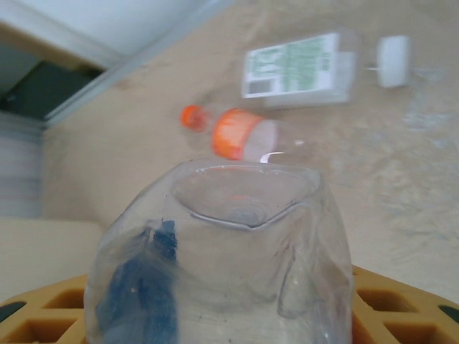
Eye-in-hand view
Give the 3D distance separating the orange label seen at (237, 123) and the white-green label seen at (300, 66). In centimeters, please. 8.0 cm
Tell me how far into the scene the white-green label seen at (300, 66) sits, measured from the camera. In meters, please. 0.265 m
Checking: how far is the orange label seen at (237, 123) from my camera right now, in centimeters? 27.8 cm
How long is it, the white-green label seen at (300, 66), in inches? 3.6 in
